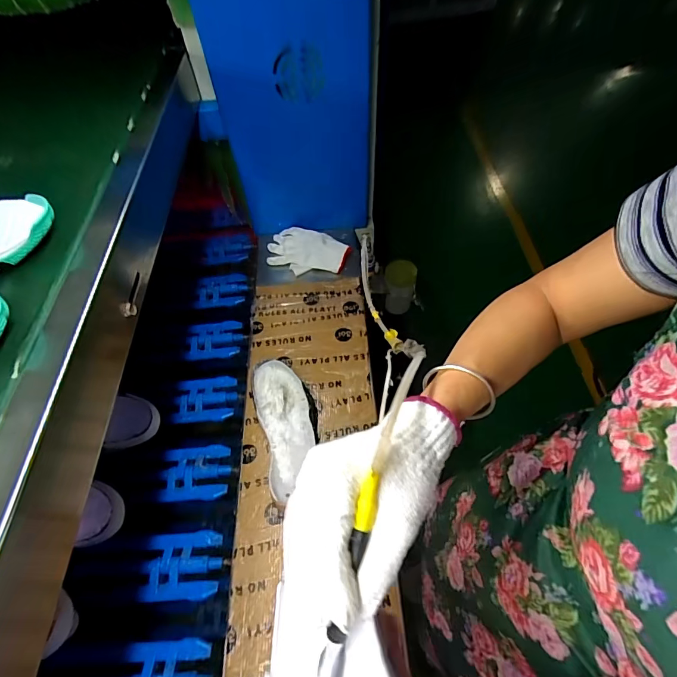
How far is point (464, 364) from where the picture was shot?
33.7 centimetres

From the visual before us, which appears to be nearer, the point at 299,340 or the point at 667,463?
the point at 667,463

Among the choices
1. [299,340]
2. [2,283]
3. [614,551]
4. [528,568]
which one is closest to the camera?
[614,551]

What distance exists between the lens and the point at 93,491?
54.5 centimetres

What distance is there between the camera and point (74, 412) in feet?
2.35

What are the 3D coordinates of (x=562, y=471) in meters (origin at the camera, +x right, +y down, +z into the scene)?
(0.212, 0.126, 0.386)

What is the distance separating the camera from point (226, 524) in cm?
83.1

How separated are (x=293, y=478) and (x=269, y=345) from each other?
0.28 metres

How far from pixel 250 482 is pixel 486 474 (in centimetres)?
36.8

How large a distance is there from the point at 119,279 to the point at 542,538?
879 mm

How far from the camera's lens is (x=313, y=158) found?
36.35 inches

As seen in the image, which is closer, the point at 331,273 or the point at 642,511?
the point at 642,511

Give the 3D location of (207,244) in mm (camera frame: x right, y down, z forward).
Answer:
(-345, -248, 1030)

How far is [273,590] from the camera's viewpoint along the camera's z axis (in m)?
0.56

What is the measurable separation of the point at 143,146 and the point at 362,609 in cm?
96.1

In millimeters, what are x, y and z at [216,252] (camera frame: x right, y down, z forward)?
(-319, -224, 1023)

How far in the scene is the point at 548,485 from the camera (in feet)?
1.27

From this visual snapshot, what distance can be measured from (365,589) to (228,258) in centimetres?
90.4

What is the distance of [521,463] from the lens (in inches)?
16.69

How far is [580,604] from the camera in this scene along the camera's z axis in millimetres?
322

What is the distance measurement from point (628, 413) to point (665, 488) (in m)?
0.04

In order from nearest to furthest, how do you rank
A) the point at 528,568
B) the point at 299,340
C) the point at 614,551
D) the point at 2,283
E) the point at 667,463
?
the point at 667,463
the point at 614,551
the point at 528,568
the point at 2,283
the point at 299,340

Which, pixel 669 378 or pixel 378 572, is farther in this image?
pixel 378 572
